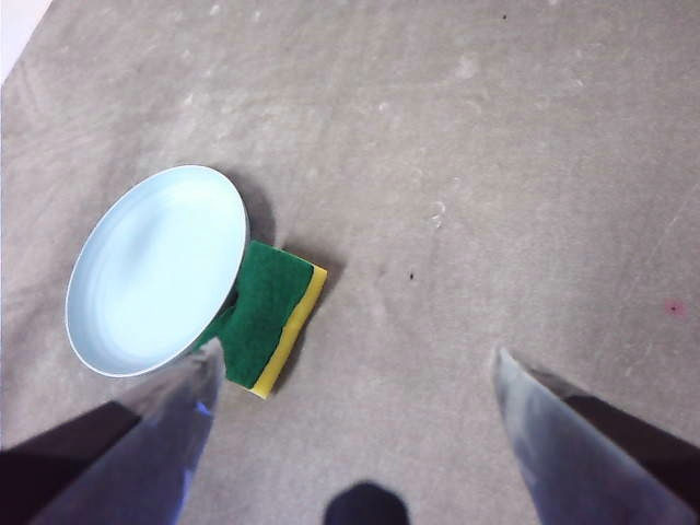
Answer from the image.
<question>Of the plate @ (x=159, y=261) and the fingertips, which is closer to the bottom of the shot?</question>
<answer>The fingertips.</answer>
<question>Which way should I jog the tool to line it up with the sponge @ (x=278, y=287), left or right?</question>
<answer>Left.</answer>
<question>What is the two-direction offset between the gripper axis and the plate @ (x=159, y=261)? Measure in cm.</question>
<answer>18.4 cm left; 9.5 cm down.</answer>
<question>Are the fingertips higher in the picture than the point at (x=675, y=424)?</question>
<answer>Yes.</answer>
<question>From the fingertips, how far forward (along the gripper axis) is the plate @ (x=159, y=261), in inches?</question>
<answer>12.3 in.</answer>
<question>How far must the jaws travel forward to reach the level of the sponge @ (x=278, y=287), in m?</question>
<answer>0.209 m.</answer>
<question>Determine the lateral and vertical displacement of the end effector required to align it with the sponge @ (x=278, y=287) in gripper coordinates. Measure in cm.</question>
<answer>5.7 cm left; 7.3 cm down.</answer>
